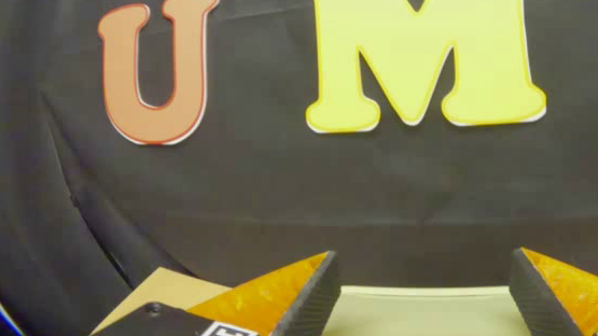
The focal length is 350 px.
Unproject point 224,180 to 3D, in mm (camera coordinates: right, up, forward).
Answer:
(-133, -28, 600)

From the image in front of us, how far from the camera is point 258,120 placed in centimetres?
54.2

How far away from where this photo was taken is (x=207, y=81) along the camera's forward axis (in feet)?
1.79

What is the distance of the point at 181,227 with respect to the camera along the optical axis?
68.7 centimetres

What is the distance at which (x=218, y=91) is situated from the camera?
54.6 cm

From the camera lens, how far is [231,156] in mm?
579

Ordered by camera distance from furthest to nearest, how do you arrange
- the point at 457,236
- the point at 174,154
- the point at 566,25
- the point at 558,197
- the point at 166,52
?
1. the point at 174,154
2. the point at 166,52
3. the point at 457,236
4. the point at 558,197
5. the point at 566,25

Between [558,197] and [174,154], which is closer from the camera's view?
[558,197]

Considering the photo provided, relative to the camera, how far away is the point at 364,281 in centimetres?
58.8

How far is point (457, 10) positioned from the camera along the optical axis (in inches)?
14.29

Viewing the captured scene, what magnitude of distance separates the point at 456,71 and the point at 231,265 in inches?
23.28

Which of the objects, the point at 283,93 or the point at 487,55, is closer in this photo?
the point at 487,55

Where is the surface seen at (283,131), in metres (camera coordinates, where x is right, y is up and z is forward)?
(-0.024, 0.061, 0.534)

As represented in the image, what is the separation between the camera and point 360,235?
55.0 centimetres

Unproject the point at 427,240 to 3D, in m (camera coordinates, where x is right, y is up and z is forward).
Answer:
(0.193, -0.136, 0.513)

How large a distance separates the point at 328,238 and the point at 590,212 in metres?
0.42

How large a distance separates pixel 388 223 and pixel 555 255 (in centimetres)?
28.5

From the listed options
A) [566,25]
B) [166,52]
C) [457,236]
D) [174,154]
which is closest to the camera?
[566,25]

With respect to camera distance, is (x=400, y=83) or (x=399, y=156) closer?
(x=400, y=83)

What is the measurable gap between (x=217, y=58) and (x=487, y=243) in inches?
21.48

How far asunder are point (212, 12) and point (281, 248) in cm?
46.6

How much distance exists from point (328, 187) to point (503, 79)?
12.55 inches

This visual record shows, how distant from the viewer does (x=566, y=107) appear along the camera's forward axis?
343 mm
